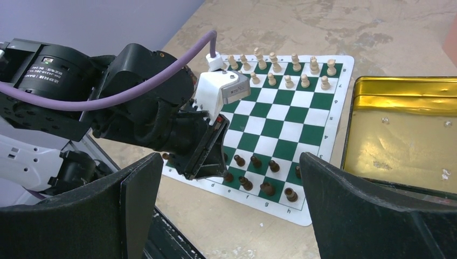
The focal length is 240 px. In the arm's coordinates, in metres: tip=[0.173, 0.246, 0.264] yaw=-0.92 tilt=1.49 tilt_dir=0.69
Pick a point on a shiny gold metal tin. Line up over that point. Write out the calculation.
Shiny gold metal tin: pixel (400, 148)
Where the gripper would land: (299, 231)
Error right in the image ≈ 0.166 m
Error up in the image ≈ 0.100 m
Image right, in the arm's axes = (cos(yaw), sin(yaw)) = (cos(-0.92), sin(-0.92)) = (0.606, -0.796)
Image up, in the arm's axes = (-sin(yaw), cos(yaw)) = (0.796, 0.606)
Move = error right · image right + error up · image up = 0.166 · (0.606, -0.796) + 0.100 · (0.796, 0.606) = (0.180, -0.072) m
Target = tip + move = (0.173, 0.246) + (0.180, -0.072) = (0.353, 0.174) m
Distance to move = √(0.180² + (-0.072)²) = 0.194 m
Lined up before the move (within 0.02 m)? 0.194 ≥ 0.02, so no
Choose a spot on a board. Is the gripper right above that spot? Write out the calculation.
Board: pixel (284, 118)
Where the gripper would land: (299, 231)
Error right in the image ≈ 0.004 m
Error up in the image ≈ 0.200 m
Image right, in the arm's axes = (cos(yaw), sin(yaw)) = (cos(-0.92), sin(-0.92)) = (0.606, -0.796)
Image up, in the arm's axes = (-sin(yaw), cos(yaw)) = (0.796, 0.606)
Move = error right · image right + error up · image up = 0.004 · (0.606, -0.796) + 0.200 · (0.796, 0.606) = (0.162, 0.118) m
Target = tip + move = (0.173, 0.246) + (0.162, 0.118) = (0.335, 0.364) m
Distance to move = √(0.162² + 0.118²) = 0.200 m
Lined up (within 0.02 m)? 0.200 ≥ 0.02, so no
